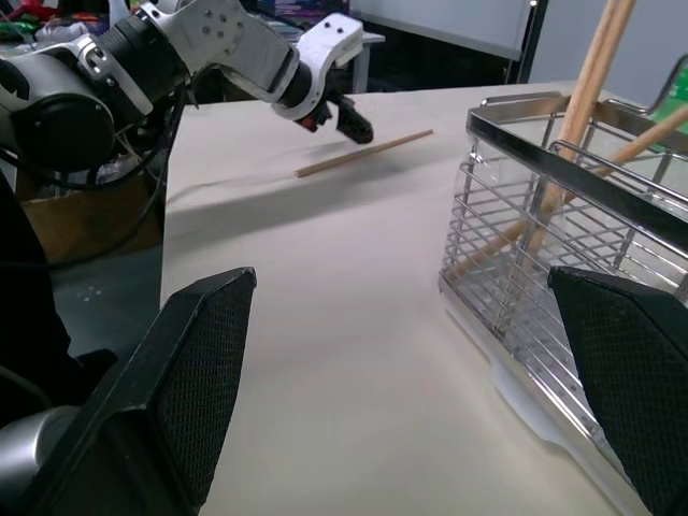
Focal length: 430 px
<question>I want the one farther from the camera, the surface at [514, 444] or the surface at [307, 226].
(a) the surface at [514, 444]
(b) the surface at [307, 226]</question>
<answer>(b)</answer>
<question>I want the one farther from the camera, the surface at [323, 191] or the surface at [52, 142].
(a) the surface at [323, 191]
(b) the surface at [52, 142]</question>
<answer>(a)</answer>
<question>I want the one farther from the camera, the surface at [460, 325] or the surface at [332, 398].
(a) the surface at [460, 325]
(b) the surface at [332, 398]</question>
<answer>(a)</answer>
<question>What's the z-distance of the surface at [547, 435] from the camera?
(a) 6.1 cm
(b) 11.9 cm
(c) 22.9 cm</question>
<answer>(c)</answer>
